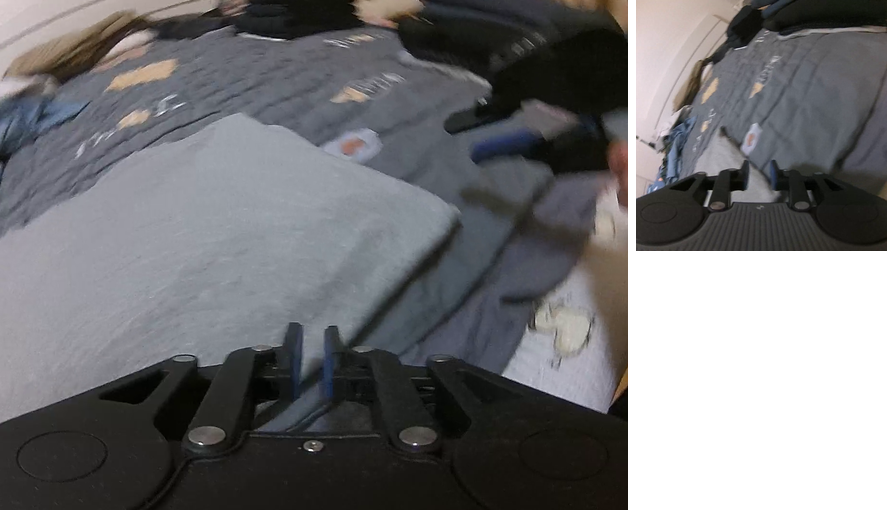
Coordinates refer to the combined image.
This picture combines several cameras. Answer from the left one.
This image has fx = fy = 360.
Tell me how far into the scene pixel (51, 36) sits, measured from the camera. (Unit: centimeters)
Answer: 109.2 centimeters.
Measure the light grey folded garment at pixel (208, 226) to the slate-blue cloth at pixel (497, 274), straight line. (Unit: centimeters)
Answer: 18.7 centimeters.
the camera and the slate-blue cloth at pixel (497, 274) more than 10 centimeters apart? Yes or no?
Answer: Yes.
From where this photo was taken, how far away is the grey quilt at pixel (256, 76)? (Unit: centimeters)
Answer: 51.8 centimeters.
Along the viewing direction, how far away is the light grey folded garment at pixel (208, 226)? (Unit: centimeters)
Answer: 21.9 centimeters.
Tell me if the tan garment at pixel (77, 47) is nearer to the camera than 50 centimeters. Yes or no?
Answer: No.
